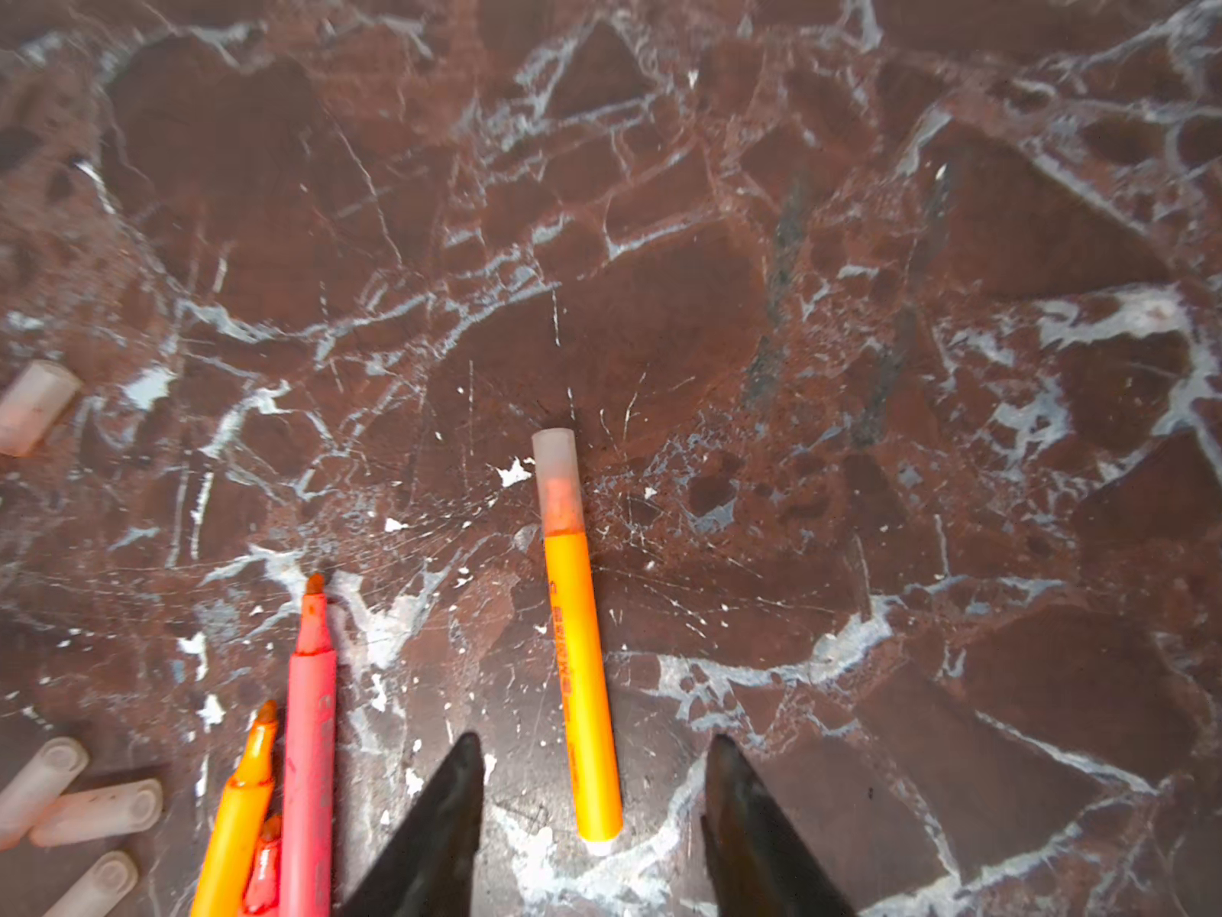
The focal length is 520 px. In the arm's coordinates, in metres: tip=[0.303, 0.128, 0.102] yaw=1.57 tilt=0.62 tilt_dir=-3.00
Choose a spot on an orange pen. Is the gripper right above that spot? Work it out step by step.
Orange pen: at (582, 682)
Going straight down, the gripper lands at: (607, 655)
Error right in the image: about -0.008 m
Error up in the image: about -0.007 m
Image right, in the arm's axes = (cos(yaw), sin(yaw)) = (cos(1.57), sin(1.57)) = (0.001, 1.000)
Image up, in the arm's axes = (-sin(yaw), cos(yaw)) = (-1.000, 0.001)
Move = error right * image right + error up * image up = -0.008 * (0.001, 1.000) + (-0.007) * (-1.000, 0.001) = (0.007, -0.008) m
New position = tip + move = (0.303, 0.128) + (0.007, -0.008) = (0.310, 0.120) m
Distance to move = sqrt(0.007^2 + (-0.008)^2) = 0.011 m
Lined up (within 0.02 m)? 0.011 < 0.02, so yes
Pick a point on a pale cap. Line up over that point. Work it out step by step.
Pale cap: at (555, 476)
Going straight down, the gripper lands at: (607, 655)
Error right in the image: about -0.017 m
Error up in the image: about 0.059 m
Image right, in the arm's axes = (cos(yaw), sin(yaw)) = (cos(1.57), sin(1.57)) = (0.001, 1.000)
Image up, in the arm's axes = (-sin(yaw), cos(yaw)) = (-1.000, 0.001)
Move = error right * image right + error up * image up = -0.017 * (0.001, 1.000) + 0.059 * (-1.000, 0.001) = (-0.059, -0.017) m
New position = tip + move = (0.303, 0.128) + (-0.059, -0.017) = (0.244, 0.111) m
Distance to move = sqrt((-0.059)^2 + (-0.017)^2) = 0.061 m
Lined up to begin with (within 0.02 m)? 0.061 >= 0.02, so no
